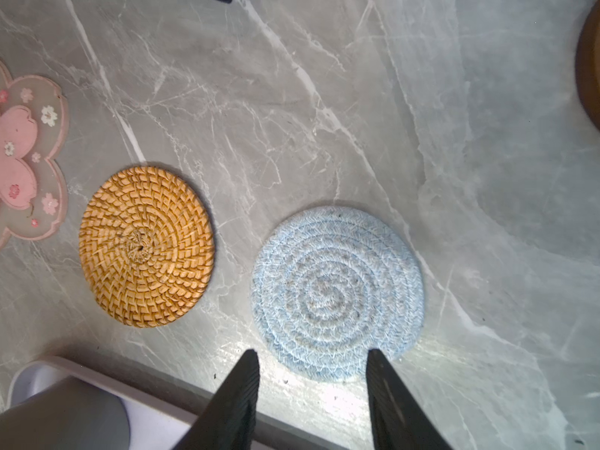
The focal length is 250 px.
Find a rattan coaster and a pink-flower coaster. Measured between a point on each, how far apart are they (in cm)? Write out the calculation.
Rattan coaster: pixel (146, 235), depth ~ 18.2 cm
Pink-flower coaster: pixel (14, 124), depth ~ 20.2 cm
Difference across the image ~ 14.5 cm
Depth difference = 20.2 - 18.2 = 2.0 cm
Distance = sqrt(difference across the image**2 + depth difference**2) = sqrt(14.5**2 + 2.0**2) = 14.6 cm
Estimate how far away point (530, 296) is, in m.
0.146
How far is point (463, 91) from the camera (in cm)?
14.9
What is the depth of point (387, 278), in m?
0.157
